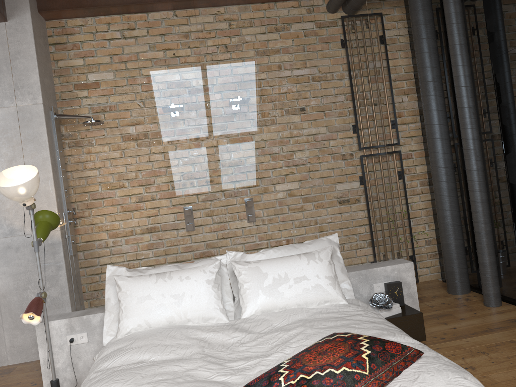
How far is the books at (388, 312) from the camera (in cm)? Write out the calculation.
Edges: (379, 313), (399, 306)
Real size: about 15.9 cm
Size in pixels = sqrt((399 - 379)^2 + (313 - 306)^2) = 21 px
Focal length: about 450 px
Depth = focal length * real size / size in pixels = 450 * 15.9 / 21 = 340.7 cm
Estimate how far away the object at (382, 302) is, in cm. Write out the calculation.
Edges: (369, 301), (392, 301)
Real size: about 16.6 cm
Size in pixels = 392 - 369 = 23 px
Depth = focal length * real size / size in pixels = 450 * 16.6 / 23 = 324.8 cm
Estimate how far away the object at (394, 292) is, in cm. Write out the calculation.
Edges: (396, 280), (400, 306)
Real size: about 19.6 cm
Size in pixels = sqrt((400 - 396)^2 + (306 - 280)^2) = 26 px
Depth = focal length * real size / size in pixels = 450 * 19.6 / 26 = 339.2 cm
